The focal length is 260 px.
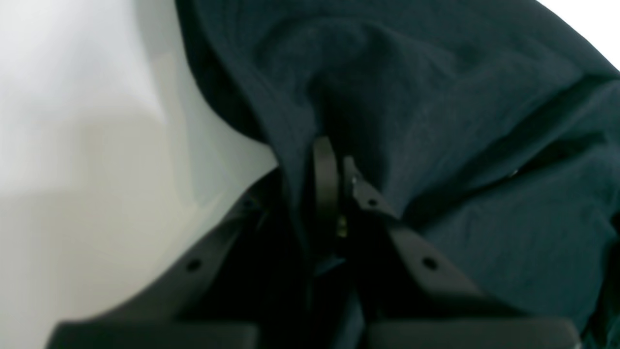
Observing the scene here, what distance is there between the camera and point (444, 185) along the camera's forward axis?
15.2cm

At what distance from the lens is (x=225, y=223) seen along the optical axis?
0.077 m

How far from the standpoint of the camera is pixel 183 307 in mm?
51

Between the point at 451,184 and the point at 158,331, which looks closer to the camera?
the point at 158,331

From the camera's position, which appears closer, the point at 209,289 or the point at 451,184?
the point at 209,289

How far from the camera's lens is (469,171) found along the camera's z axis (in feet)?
0.510

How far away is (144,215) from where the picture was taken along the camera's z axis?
10.0cm

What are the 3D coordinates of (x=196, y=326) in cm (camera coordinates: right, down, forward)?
(-1.8, 2.3, 3.9)

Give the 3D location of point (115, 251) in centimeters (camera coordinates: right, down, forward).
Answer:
(-7.4, 2.8, 9.6)

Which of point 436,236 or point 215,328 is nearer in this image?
point 215,328

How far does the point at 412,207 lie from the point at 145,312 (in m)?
0.131

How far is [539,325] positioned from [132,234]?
0.390 ft

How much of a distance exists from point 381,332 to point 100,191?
10.6cm

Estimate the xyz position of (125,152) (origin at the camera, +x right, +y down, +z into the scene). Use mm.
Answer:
(-71, -9, 98)

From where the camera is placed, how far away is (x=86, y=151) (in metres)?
0.094

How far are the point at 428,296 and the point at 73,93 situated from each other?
5.00 inches

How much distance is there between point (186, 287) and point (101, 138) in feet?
0.243

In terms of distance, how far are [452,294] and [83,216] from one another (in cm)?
11.9

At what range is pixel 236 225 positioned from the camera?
0.077m

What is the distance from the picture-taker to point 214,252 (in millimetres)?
66

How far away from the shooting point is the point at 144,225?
0.100 m
